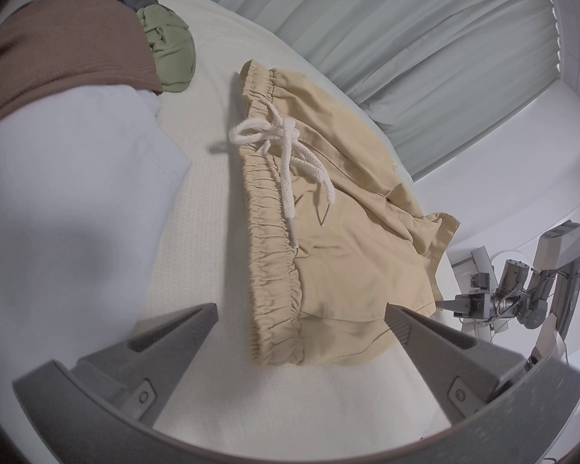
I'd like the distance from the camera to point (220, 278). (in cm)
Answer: Approximately 9.4 cm.
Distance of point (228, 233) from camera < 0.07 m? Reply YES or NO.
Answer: NO
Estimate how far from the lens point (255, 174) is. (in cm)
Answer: It's roughly 12.1 cm from the lens.
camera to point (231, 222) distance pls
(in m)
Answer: Estimated at 0.112 m.
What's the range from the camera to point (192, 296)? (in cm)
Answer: Looks like 8.2 cm.
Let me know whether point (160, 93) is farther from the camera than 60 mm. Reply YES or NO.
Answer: YES
